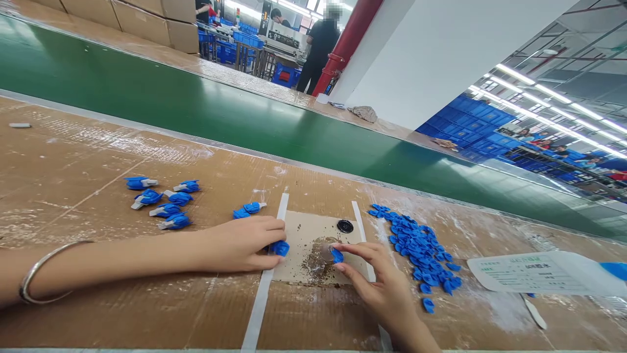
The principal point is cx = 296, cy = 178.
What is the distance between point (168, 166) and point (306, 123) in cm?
195.4

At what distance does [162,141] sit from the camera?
35.5 centimetres

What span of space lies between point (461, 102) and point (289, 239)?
2286 mm

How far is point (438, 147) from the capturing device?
3.924 ft

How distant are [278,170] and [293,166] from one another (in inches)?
2.06

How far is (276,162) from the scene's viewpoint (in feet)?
1.357

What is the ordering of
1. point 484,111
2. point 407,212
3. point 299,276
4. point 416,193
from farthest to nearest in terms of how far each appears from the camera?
point 484,111
point 416,193
point 407,212
point 299,276

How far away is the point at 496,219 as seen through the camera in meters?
0.575

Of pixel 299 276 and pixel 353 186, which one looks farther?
pixel 353 186

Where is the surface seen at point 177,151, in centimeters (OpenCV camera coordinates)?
(-26.0, -8.0, 34.3)

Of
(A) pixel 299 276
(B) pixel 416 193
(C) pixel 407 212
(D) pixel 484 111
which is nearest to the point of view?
(A) pixel 299 276

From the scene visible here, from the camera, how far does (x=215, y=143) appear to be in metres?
0.402

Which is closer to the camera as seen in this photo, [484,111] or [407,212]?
[407,212]

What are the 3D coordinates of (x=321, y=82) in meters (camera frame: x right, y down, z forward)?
(0.257, -1.299, 1.573)

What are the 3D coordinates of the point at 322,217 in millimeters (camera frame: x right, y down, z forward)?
(56, 104, 324)

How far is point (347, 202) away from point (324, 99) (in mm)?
1063

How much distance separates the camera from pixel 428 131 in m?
1.700

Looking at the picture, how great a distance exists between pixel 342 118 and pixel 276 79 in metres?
2.539

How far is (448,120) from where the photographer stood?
151.3 centimetres

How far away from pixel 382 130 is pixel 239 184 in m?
1.071

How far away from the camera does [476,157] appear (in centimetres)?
175.6

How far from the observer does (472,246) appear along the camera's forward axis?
1.360 ft
